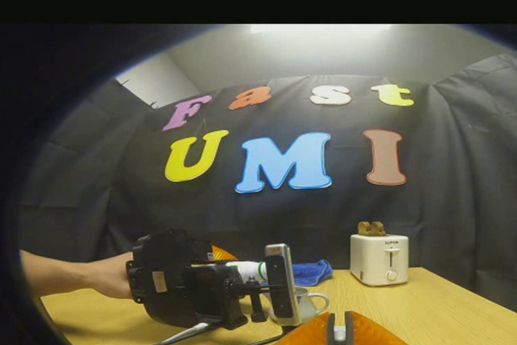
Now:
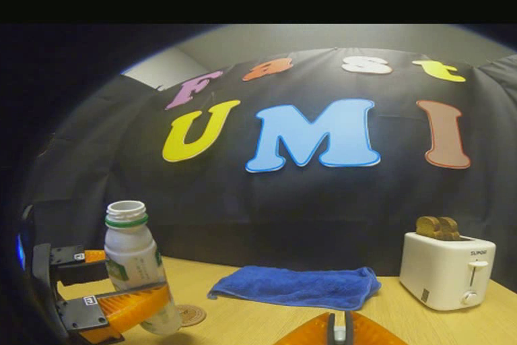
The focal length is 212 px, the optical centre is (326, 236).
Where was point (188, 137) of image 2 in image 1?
[186, 160]
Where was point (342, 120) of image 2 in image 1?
[305, 152]
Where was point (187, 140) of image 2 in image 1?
[186, 163]
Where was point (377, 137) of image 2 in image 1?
[331, 164]
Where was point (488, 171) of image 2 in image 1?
[422, 183]
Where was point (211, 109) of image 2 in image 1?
[205, 136]
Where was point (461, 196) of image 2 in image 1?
[398, 205]
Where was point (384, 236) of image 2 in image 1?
[338, 238]
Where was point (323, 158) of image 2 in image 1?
[291, 182]
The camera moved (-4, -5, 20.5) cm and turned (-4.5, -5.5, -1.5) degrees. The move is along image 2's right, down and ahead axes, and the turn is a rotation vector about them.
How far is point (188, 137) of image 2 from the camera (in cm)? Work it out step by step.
In image 1: (186, 160)
Lens distortion: too large to triangulate
Depth ≈ 58.8 cm
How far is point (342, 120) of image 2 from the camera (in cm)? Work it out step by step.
In image 1: (305, 152)
Lens distortion: too large to triangulate
Depth ≈ 52.1 cm
